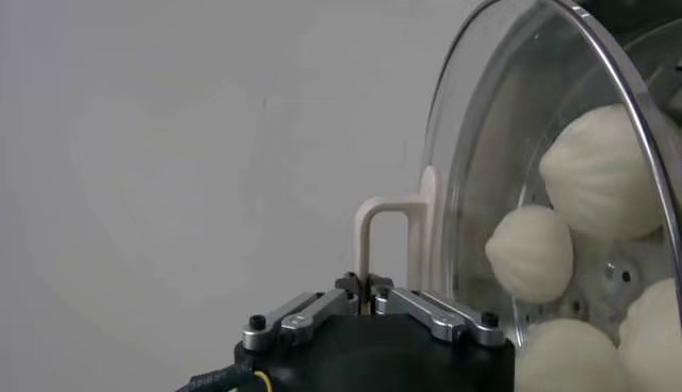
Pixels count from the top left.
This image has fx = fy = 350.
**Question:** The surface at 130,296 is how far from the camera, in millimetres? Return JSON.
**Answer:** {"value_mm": 571}

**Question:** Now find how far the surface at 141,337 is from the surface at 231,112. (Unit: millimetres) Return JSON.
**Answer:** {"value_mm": 401}

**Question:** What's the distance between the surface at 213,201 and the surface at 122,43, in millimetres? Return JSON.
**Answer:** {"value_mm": 274}

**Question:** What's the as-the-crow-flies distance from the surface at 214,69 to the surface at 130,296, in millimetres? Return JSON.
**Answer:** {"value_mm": 390}

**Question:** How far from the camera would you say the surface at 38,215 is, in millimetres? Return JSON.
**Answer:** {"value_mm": 561}

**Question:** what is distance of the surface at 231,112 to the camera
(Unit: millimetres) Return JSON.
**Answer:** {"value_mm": 529}

